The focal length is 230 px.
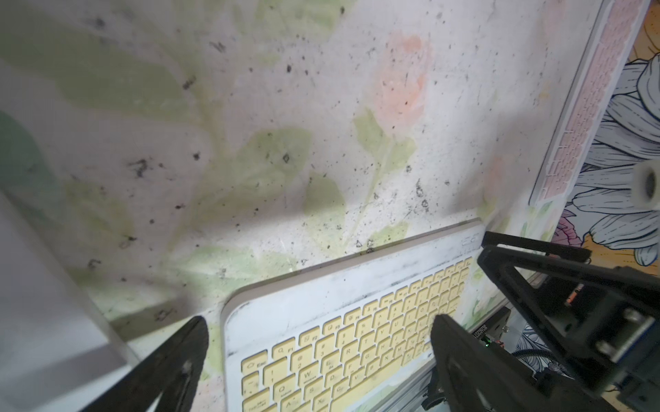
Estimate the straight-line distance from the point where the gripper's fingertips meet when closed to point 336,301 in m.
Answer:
0.053

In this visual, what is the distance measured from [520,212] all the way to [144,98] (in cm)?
37.1

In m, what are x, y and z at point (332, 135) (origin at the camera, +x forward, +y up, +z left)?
(0.112, 0.029, -0.005)

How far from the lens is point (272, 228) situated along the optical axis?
11.1 cm

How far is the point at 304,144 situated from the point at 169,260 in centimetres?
7.1

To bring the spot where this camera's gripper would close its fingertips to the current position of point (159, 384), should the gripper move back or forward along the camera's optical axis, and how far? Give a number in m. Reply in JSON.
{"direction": "back", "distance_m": 0.028}

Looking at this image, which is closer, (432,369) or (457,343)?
(457,343)

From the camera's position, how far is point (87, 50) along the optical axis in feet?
0.209

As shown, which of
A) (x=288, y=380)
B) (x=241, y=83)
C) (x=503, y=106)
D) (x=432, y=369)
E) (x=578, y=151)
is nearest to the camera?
(x=241, y=83)

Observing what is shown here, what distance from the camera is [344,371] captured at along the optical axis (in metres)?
0.180

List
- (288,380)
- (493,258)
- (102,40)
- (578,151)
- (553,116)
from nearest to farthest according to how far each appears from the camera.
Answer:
1. (102,40)
2. (288,380)
3. (493,258)
4. (553,116)
5. (578,151)

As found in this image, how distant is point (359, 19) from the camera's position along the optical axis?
102mm

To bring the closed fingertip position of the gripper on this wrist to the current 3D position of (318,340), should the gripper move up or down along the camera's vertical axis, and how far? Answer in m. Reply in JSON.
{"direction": "down", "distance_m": 0.036}

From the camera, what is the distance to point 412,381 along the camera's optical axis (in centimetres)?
27.0

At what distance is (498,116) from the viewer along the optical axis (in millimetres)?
189

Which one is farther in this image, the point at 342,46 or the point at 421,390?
the point at 421,390

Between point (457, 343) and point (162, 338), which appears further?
point (162, 338)

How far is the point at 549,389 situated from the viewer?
0.262m

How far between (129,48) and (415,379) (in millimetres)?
359

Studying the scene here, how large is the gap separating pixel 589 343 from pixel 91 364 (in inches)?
9.64

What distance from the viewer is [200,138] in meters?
0.084

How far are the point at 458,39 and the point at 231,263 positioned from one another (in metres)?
0.173

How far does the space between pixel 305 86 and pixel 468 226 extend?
199mm

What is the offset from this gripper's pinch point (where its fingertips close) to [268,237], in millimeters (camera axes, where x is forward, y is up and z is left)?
(17, 33, 26)

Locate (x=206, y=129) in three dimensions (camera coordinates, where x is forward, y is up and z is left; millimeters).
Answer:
(84, 24, 43)

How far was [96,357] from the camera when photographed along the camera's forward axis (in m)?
0.088

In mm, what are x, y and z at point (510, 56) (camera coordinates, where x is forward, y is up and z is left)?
(172, 100, -140)
